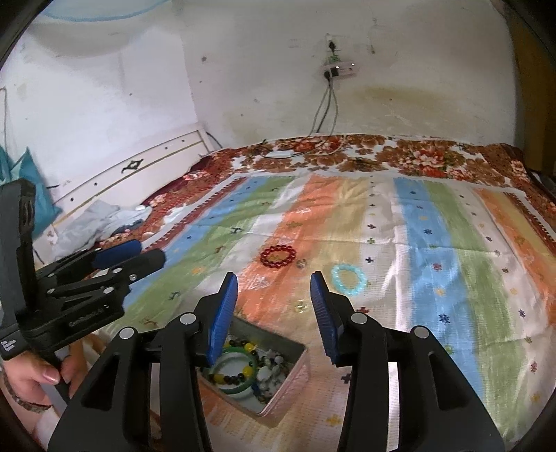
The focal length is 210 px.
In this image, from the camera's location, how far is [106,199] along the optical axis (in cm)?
78.0

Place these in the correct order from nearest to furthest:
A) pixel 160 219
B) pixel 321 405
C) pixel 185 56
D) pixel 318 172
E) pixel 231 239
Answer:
pixel 321 405, pixel 231 239, pixel 160 219, pixel 318 172, pixel 185 56

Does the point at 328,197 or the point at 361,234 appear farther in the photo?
the point at 328,197

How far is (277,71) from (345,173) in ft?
2.428

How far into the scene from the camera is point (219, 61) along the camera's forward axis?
103.3 centimetres

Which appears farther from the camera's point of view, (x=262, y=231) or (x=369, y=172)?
(x=369, y=172)

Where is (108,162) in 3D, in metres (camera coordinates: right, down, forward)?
(-0.848, -0.331, 0.792)

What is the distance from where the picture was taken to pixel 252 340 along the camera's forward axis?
0.863 feet

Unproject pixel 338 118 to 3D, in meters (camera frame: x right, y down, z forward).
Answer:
(0.329, -0.591, 1.010)

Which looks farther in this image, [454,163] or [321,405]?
[454,163]

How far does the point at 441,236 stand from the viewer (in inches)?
15.02

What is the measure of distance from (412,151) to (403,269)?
2.482 ft

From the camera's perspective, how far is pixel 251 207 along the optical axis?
66.8 centimetres

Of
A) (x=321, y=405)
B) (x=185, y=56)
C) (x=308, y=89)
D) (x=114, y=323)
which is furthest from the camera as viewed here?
(x=185, y=56)

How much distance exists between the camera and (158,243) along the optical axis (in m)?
0.579

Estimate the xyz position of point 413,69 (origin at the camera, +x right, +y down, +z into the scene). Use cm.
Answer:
(68.1, -79.3, 67.4)

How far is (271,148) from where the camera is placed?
1.165 meters

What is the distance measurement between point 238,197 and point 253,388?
2.093 ft

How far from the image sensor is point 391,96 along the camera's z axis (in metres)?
0.821

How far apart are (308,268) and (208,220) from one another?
0.380 m

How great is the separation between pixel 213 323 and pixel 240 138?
1.396 metres

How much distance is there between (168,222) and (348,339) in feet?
2.466

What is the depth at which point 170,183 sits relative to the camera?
1.023 metres
